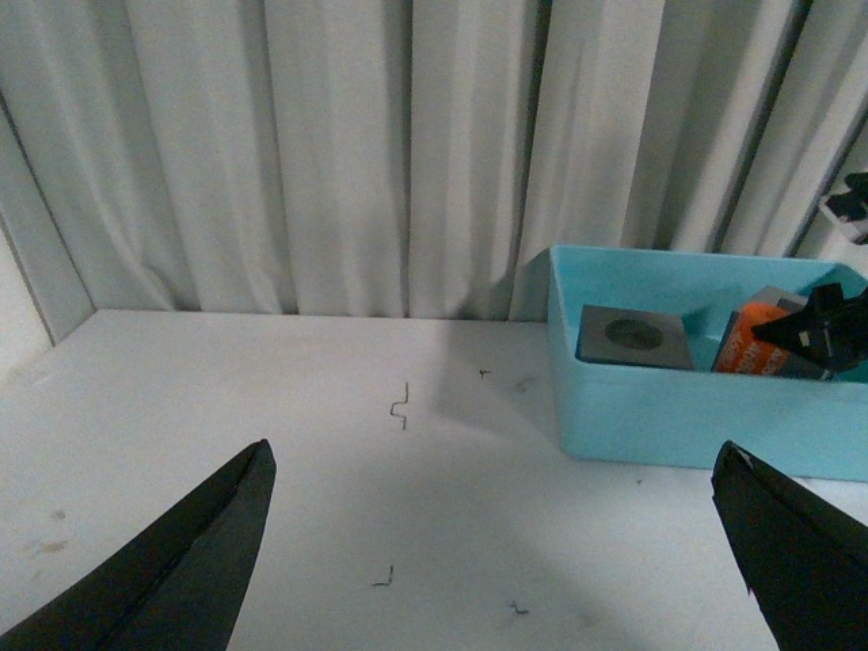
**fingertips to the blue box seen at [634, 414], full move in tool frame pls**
Right by 151 millimeters, down by 201 millimeters and forward by 262 millimeters

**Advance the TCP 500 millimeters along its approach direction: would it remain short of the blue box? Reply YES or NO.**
NO

